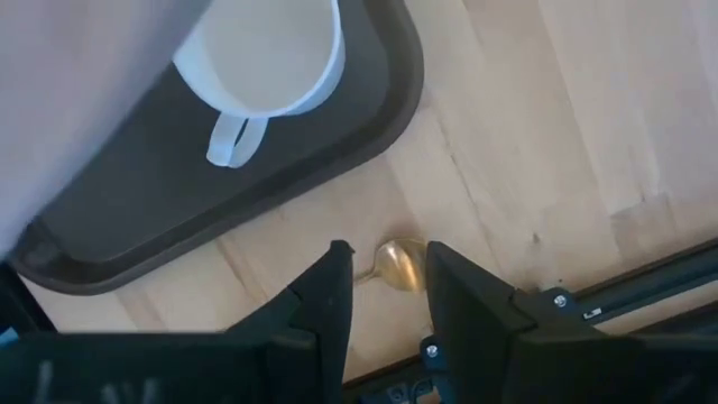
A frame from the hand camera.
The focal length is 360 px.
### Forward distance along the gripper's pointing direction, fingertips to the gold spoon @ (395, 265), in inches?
Roughly 6.5 inches.

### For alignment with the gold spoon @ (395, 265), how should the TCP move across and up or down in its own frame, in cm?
1.9 centimeters right; 9.6 centimeters down.

